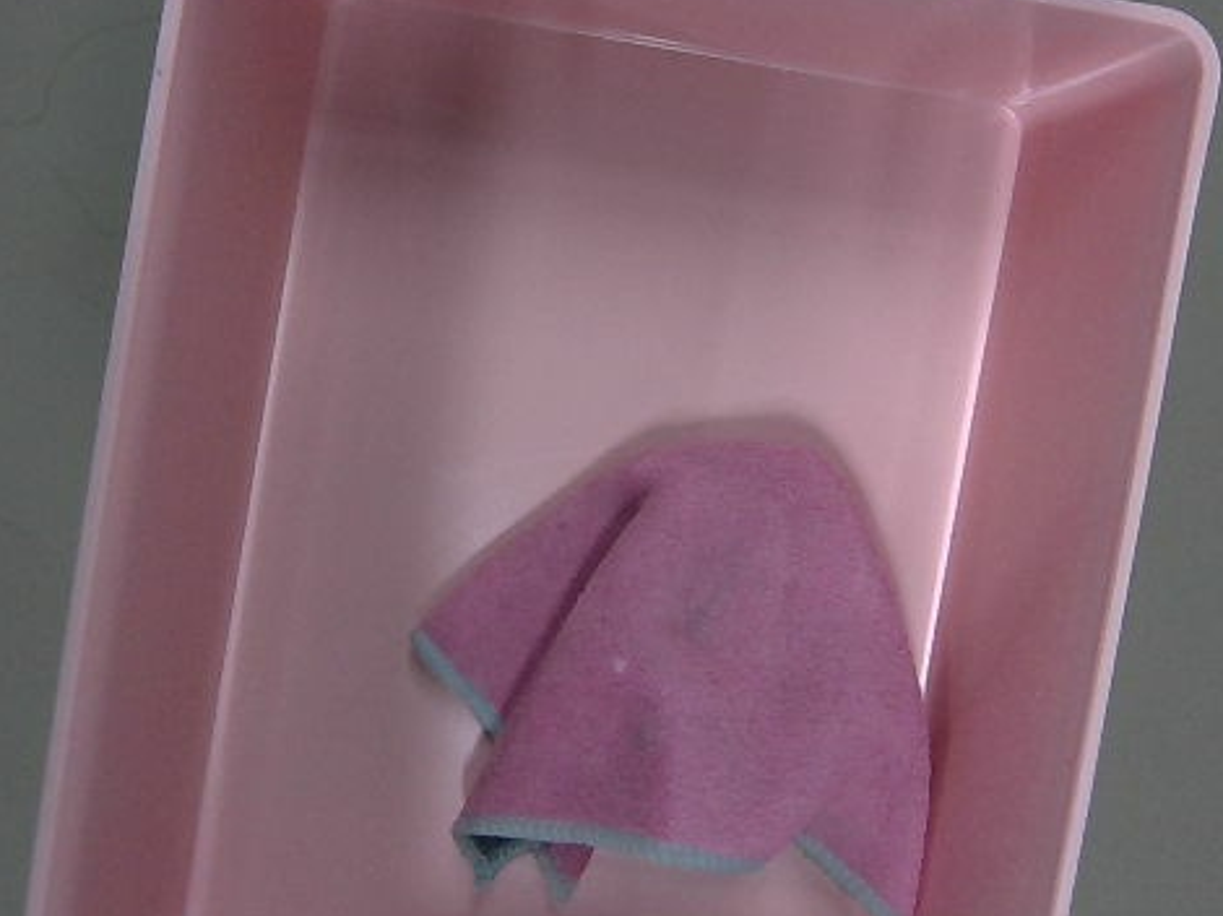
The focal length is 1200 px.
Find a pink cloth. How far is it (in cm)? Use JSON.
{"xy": [690, 675], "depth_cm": 35.7}
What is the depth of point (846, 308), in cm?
38.1
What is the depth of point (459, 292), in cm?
37.7
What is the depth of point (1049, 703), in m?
0.312
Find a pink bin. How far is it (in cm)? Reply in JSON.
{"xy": [253, 326], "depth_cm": 35.4}
